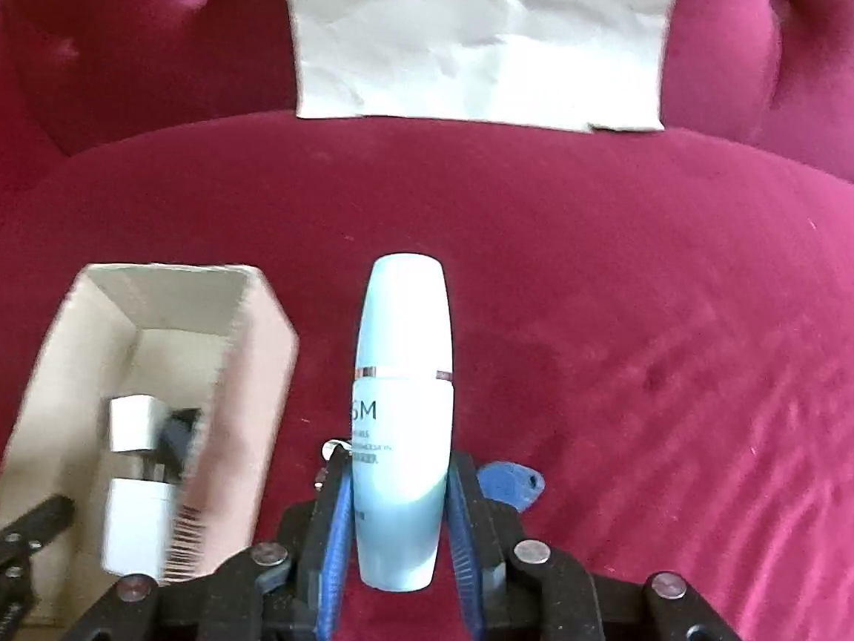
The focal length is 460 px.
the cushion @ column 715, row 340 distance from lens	8.6 inches.
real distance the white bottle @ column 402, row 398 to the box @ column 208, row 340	7.3 inches.
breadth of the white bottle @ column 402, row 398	0.9 inches.
